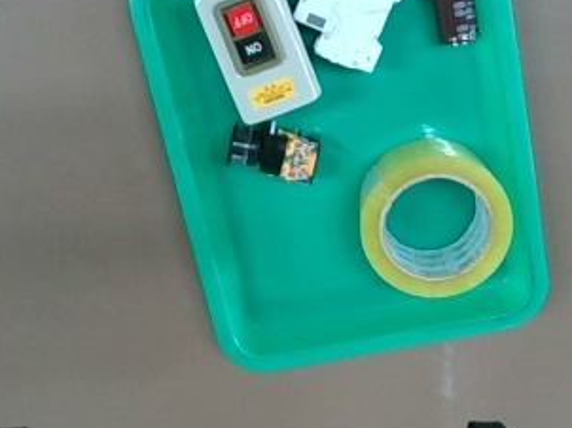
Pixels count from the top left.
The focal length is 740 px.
Q1. What depth would a depth sensor at the camera report for the point at (300, 91), in inches?
A1. 19.8

Q2. how far away is the tape located at (379, 239) from the camera in this shot
(in inches)
A2. 21.2

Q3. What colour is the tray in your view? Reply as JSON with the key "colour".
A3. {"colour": "green"}

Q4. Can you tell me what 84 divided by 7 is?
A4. Twelve

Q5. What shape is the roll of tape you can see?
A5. A round ring

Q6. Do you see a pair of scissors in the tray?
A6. No, there are no scissors in the tray.

Q7. Has the point at (444, 125) got more than 30 inches of space between it and the camera? Return a boolean.
A7. false

Q8. Which of the point at (533, 88) and the point at (110, 345) is the camera farther from?
A8. point at (110, 345)

